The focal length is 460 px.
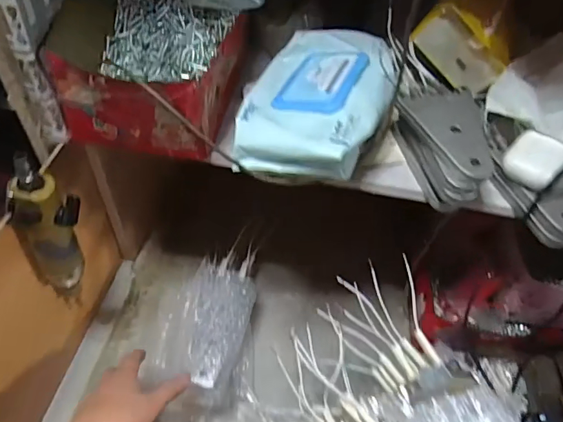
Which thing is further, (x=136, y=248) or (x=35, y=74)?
(x=136, y=248)

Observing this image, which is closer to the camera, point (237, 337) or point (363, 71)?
point (363, 71)

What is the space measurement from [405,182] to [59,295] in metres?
0.40

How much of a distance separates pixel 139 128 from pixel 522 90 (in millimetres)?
353

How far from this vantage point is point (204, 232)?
73.2 centimetres

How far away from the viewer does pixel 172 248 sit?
71.6 cm

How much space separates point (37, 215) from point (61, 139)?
71 millimetres

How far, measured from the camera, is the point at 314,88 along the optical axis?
0.39m

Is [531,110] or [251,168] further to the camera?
[531,110]

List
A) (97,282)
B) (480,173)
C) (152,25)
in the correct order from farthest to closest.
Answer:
(97,282), (152,25), (480,173)

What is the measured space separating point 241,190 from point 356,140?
398 millimetres

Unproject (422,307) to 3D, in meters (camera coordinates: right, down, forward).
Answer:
(0.181, 0.124, 0.584)

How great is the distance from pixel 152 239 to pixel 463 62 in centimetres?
51.0

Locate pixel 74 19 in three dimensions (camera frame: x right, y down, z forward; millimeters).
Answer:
(-199, -184, 442)

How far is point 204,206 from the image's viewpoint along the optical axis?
2.462 feet

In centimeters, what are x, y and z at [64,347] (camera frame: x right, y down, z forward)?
(-26.8, 16.9, 56.8)

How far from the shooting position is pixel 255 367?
1.970 feet

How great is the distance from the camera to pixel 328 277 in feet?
2.22

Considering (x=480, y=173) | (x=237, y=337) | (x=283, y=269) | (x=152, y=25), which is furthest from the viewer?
(x=283, y=269)

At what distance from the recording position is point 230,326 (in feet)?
1.83

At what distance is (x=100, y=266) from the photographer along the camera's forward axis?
0.61 meters

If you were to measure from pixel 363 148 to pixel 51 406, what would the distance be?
484 millimetres

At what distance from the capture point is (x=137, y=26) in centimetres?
48.2
